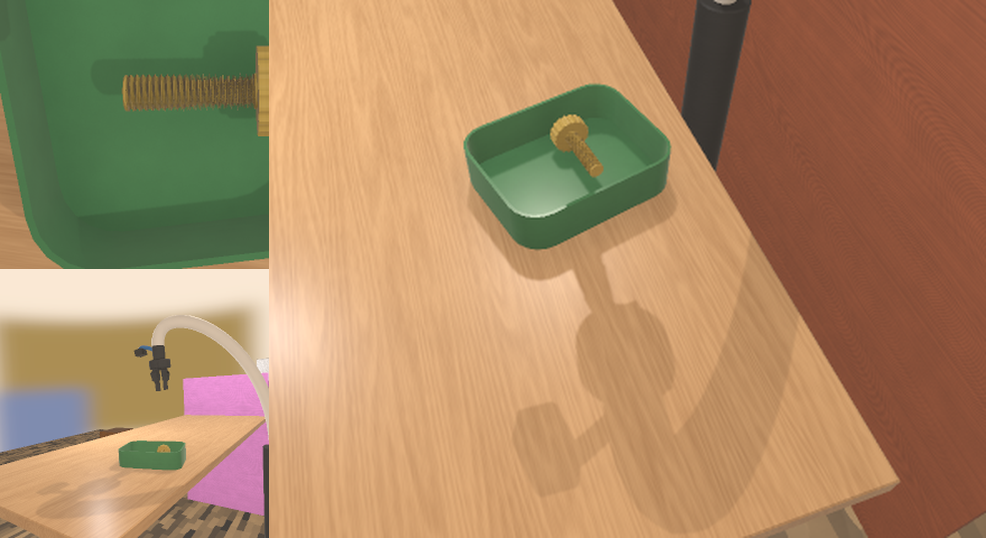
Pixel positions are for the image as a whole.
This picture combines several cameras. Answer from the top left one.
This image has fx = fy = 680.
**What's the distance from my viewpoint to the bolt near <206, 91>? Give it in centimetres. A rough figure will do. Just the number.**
35

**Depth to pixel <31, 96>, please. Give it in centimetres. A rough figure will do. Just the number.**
38

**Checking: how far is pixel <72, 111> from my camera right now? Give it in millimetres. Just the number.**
395

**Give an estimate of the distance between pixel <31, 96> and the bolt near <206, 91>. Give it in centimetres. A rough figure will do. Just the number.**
9

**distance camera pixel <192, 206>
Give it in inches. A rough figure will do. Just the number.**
16

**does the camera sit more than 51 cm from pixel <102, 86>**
No.

